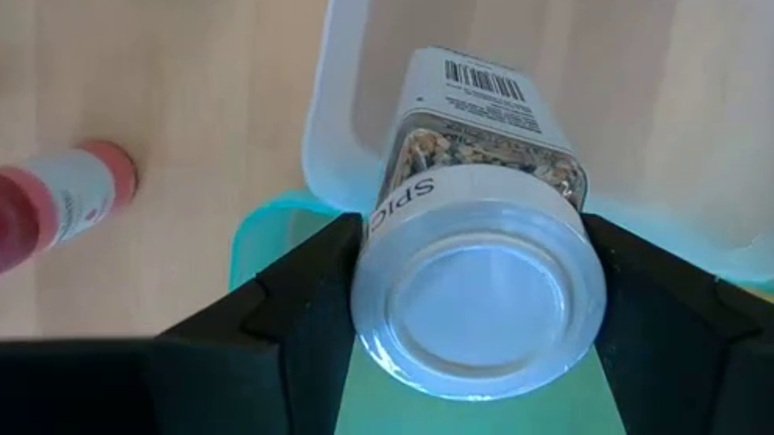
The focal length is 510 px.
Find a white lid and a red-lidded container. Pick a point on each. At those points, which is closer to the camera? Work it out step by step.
White lid: pixel (478, 289), depth ≈ 8.6 cm
Red-lidded container: pixel (7, 209), depth ≈ 15.8 cm
Depths: 8.6 < 15.8
Answer: white lid
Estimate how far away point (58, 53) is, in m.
0.221
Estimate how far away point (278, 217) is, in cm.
23.8
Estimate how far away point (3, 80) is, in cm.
22.2
